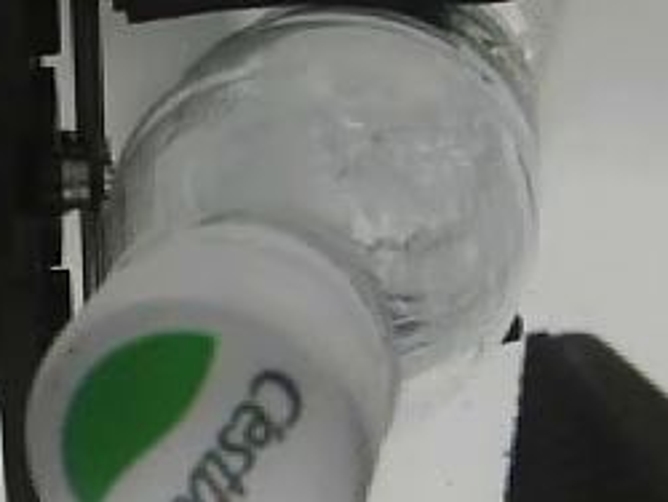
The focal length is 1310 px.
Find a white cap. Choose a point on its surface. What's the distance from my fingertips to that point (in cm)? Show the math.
Where the fingertips would meet: pixel (216, 435), depth ≈ 12.1 cm
White cap: pixel (212, 401), depth ≈ 11.8 cm
Ahead = object depth − fingertip depth = 11.8 − 12.1 = -0.3 cm
Right of the fingertips ≈ 0.0 cm
Down from the fingertips ≈ -0.4 cm
Straight-line distance = √(ahead² + right² + down²) = √((-0.3)² + 0.0² + (-0.4)²) = 0.5 cm
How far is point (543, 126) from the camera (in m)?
0.304
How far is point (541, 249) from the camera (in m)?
0.307
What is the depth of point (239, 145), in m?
0.180
